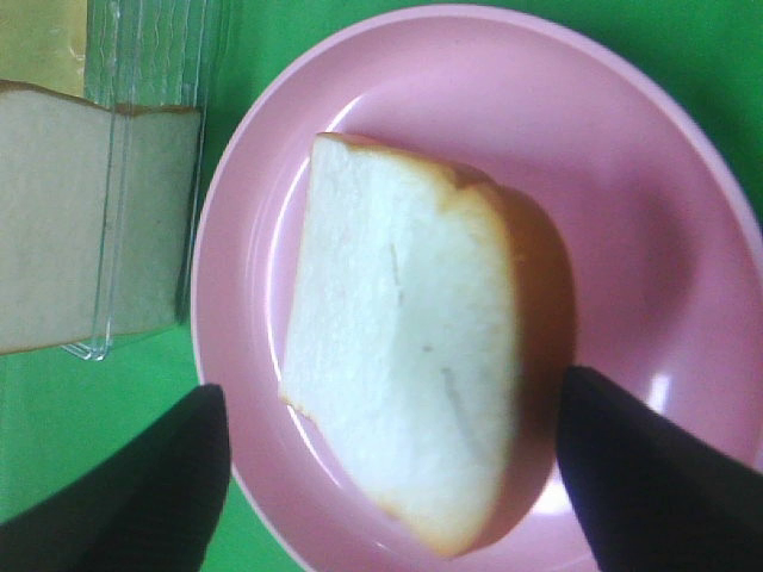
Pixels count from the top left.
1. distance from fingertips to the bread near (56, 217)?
About 17.3 cm straight-line.
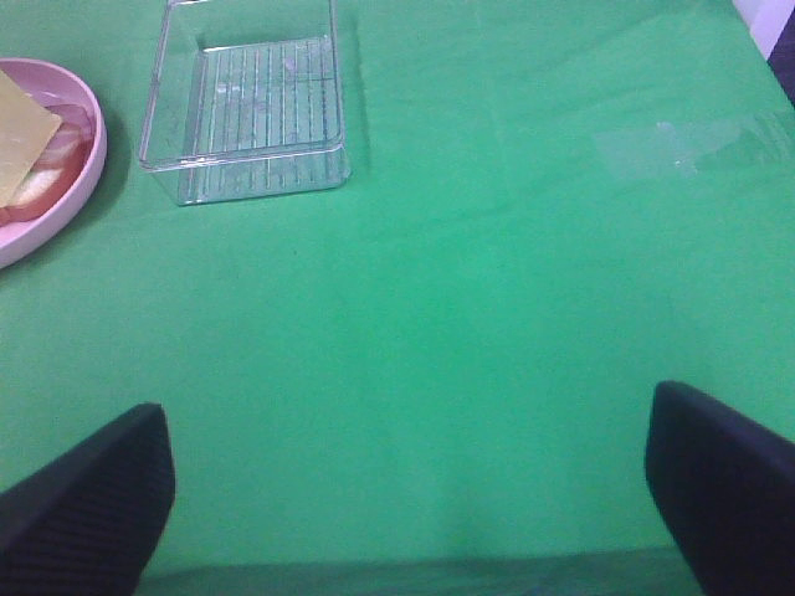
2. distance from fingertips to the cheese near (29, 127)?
About 42.3 cm straight-line.
